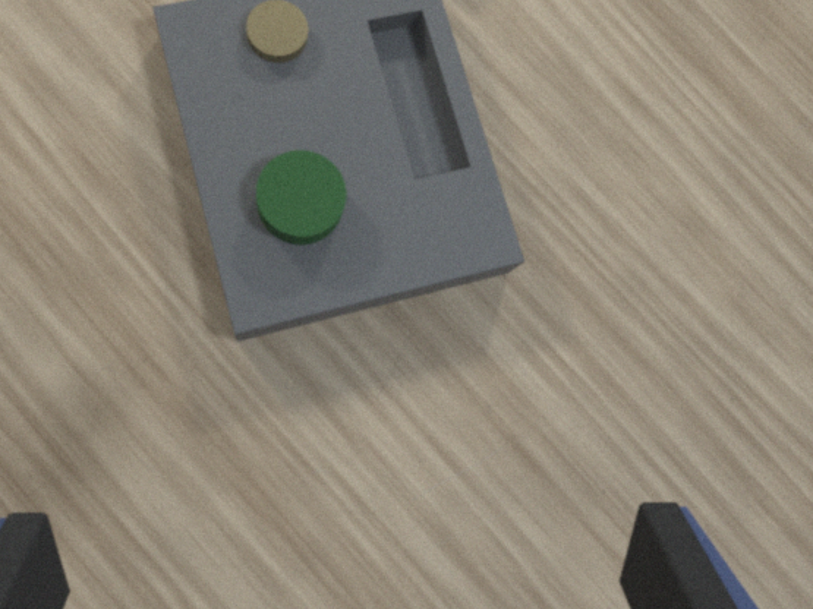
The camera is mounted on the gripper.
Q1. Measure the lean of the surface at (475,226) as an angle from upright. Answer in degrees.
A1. Approx. 90 deg.

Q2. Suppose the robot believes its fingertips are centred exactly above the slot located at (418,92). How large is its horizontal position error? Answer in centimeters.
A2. Approx. 20 cm.

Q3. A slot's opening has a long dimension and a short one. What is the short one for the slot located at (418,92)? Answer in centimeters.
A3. Approx. 3 cm.

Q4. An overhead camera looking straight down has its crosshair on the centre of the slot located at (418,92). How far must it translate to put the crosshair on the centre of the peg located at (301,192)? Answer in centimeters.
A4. Approx. 8 cm.

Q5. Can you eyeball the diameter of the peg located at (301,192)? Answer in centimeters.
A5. Approx. 4 cm.

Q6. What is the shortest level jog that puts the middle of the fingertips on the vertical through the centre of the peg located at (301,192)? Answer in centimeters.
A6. Approx. 13 cm.

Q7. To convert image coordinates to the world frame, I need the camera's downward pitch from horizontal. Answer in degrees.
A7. Approx. 75 deg.

